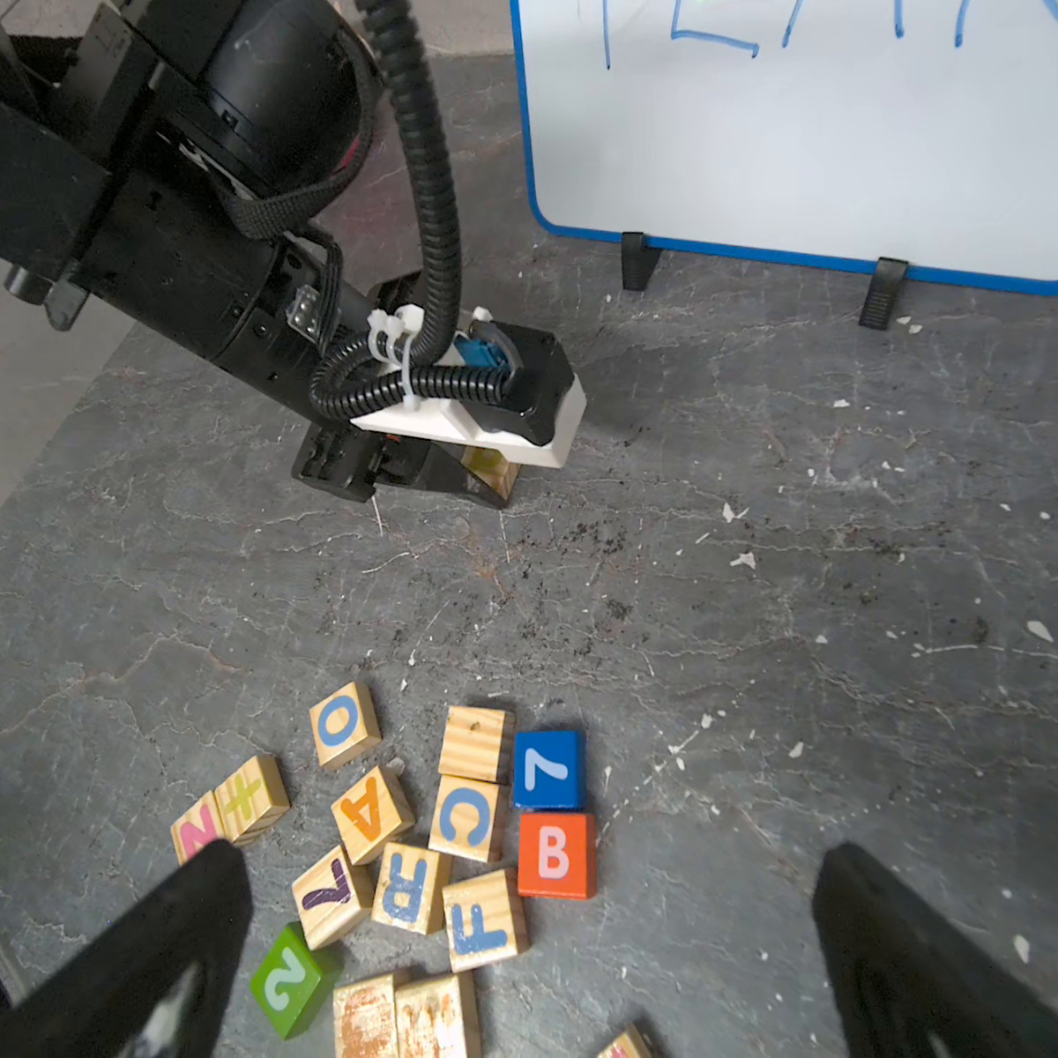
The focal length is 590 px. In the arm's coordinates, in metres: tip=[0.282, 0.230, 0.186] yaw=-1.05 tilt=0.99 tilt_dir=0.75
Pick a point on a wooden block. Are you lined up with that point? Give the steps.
Wooden block: at (345, 721)
Where the gripper would land if it went straight down: (682, 869)
Error right in the picture ~ -0.162 m
Error up in the picture ~ 0.061 m
Picture right, in the arm's axes = (cos(yaw), sin(yaw)) = (cos(-1.05), sin(-1.05)) = (0.498, -0.867)
Picture up, in the arm's axes = (-sin(yaw), cos(yaw)) = (0.867, 0.498)
Move = error right * picture right + error up * picture up = -0.162 * (0.498, -0.867) + 0.061 * (0.867, 0.498) = (-0.028, 0.171) m
Goal = tip + move = (0.282, 0.230) + (-0.028, 0.171) = (0.254, 0.401) m
Length of the move = sqrt((-0.028)**2 + 0.171**2) = 0.173 m
Lined up (within 0.02 m)? 0.173 >= 0.02, so no
